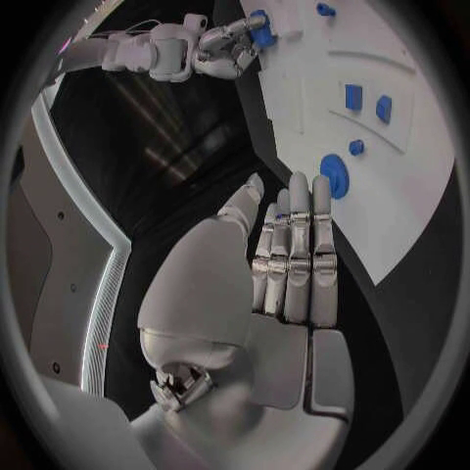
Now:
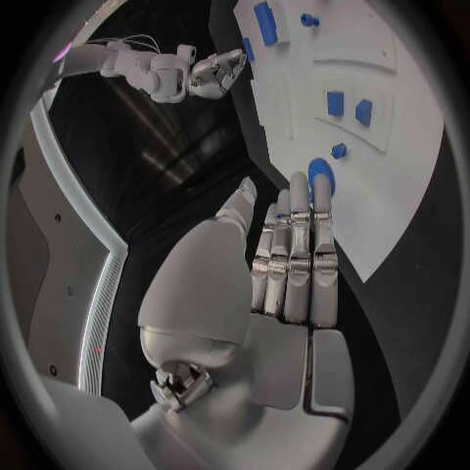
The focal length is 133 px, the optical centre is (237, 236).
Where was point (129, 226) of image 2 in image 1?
[133, 223]
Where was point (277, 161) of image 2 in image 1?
[285, 157]
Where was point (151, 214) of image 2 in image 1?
[154, 211]
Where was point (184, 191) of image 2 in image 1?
[187, 187]
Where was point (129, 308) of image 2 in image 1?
[132, 306]
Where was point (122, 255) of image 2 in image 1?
[126, 251]
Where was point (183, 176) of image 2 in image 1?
[186, 172]
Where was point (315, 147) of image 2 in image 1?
[329, 142]
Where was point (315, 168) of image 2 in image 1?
[328, 165]
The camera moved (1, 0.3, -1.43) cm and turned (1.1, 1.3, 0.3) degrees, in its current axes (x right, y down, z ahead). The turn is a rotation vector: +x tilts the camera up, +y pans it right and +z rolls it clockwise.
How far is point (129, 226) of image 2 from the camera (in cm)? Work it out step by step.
Same point in image 1: (133, 223)
Lens distortion: too large to triangulate
Depth ≈ 128.3 cm
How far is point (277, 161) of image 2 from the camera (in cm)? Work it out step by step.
Same point in image 1: (285, 157)
Lens distortion: too large to triangulate
Depth ≈ 36.4 cm
